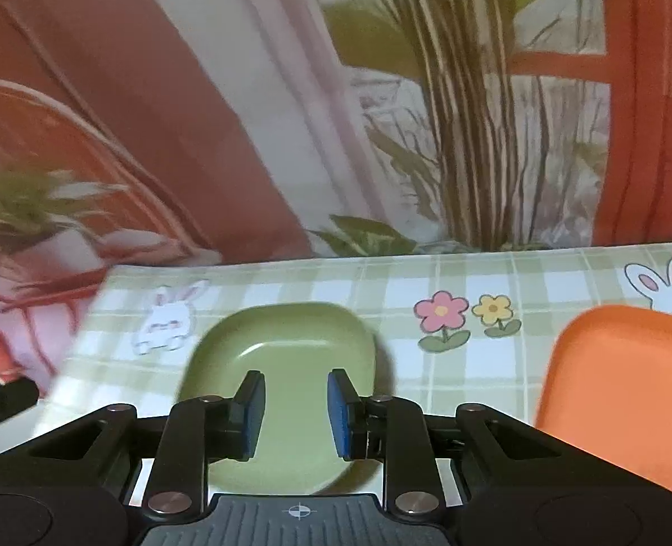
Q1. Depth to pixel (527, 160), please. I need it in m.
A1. It's about 0.305 meters away.

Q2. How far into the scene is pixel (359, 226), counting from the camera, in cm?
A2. It's roughly 40.6 centimeters from the lens.

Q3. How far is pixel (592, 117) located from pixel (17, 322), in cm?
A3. About 84.6 centimeters apart.

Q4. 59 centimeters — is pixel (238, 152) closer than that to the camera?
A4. Yes.

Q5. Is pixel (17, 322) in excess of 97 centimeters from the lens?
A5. No.

